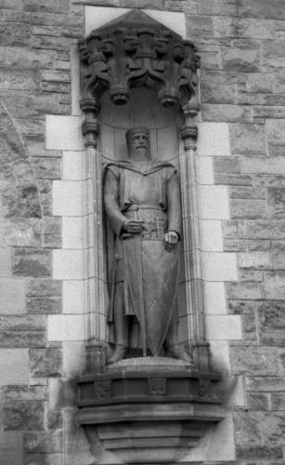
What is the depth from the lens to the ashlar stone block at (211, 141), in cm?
827.3
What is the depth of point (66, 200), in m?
7.867
